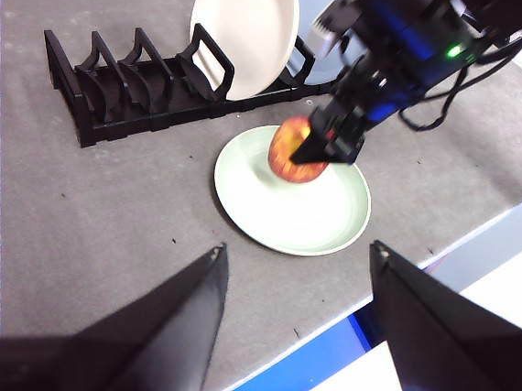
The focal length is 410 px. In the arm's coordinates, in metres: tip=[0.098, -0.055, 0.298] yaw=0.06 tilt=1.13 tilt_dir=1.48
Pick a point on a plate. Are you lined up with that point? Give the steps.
Plate: pixel (316, 217)
Going straight down, the gripper lands: below the image
Gap right in the image ≈ 0.108 m
Gap up in the image ≈ 0.247 m
Image right, in the arm's axes = (cos(yaw), sin(yaw)) = (cos(0.06), sin(0.06)) = (0.998, 0.060)
Image up, in the arm's axes = (-sin(yaw), cos(yaw)) = (-0.060, 0.998)
Move = gap right · image right + gap up · image up = 0.108 · (0.998, 0.060) + 0.247 · (-0.060, 0.998) = (0.093, 0.253) m
Goal = tip + move = (0.098, -0.055) + (0.093, 0.253) = (0.191, 0.198) m
Length of the move = √(0.093² + 0.253²) = 0.270 m
Lined up (within 0.02 m)? 0.270 ≥ 0.02, so no
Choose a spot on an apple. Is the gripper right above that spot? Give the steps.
Apple: pixel (291, 134)
Going straight down, the gripper lands: below the image
Gap right in the image ≈ 0.050 m
Gap up in the image ≈ 0.286 m
Image right, in the arm's axes = (cos(yaw), sin(yaw)) = (cos(0.06), sin(0.06)) = (0.998, 0.060)
Image up, in the arm's axes = (-sin(yaw), cos(yaw)) = (-0.060, 0.998)
Move = gap right · image right + gap up · image up = 0.050 · (0.998, 0.060) + 0.286 · (-0.060, 0.998) = (0.033, 0.288) m
Goal = tip + move = (0.098, -0.055) + (0.033, 0.288) = (0.131, 0.233) m
Length of the move = √(0.033² + 0.288²) = 0.290 m
Lined up (within 0.02 m)? 0.290 ≥ 0.02, so no
